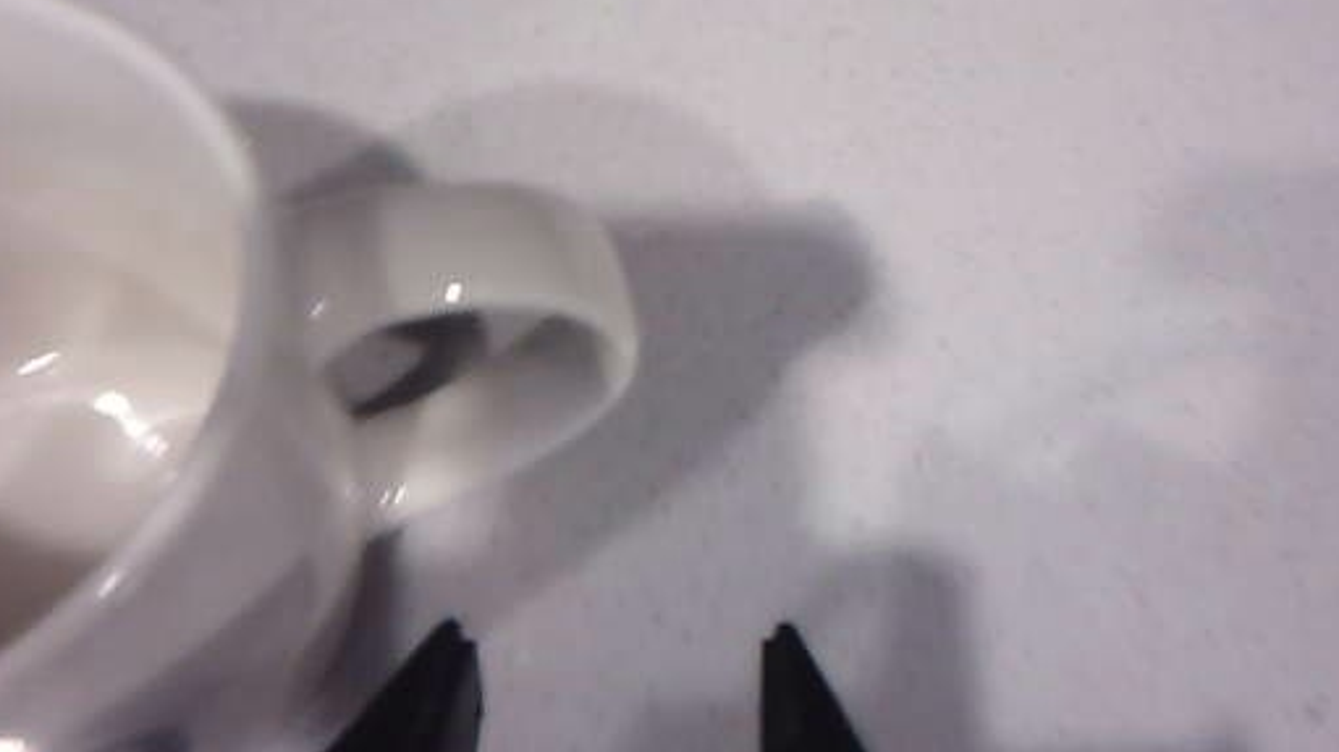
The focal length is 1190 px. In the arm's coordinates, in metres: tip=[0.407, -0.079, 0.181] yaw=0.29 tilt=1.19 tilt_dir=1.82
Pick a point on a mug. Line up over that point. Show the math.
Mug: at (43, 365)
Where the gripper would land: below the image
Error right in the image ≈ -0.096 m
Error up in the image ≈ 0.064 m
Image right, in the arm's axes = (cos(yaw), sin(yaw)) = (cos(0.29), sin(0.29)) = (0.958, 0.286)
Image up, in the arm's axes = (-sin(yaw), cos(yaw)) = (-0.286, 0.958)
Move = error right × image right + error up × image up = -0.096 × (0.958, 0.286) + 0.064 × (-0.286, 0.958) = (-0.110, 0.034) m
Goal = tip + move = (0.407, -0.079) + (-0.110, 0.034) = (0.297, -0.045) m
Length of the move = √((-0.110)² + 0.034²) = 0.115 m
Already lined up (within 0.02 m)? 0.115 ≥ 0.02, so no
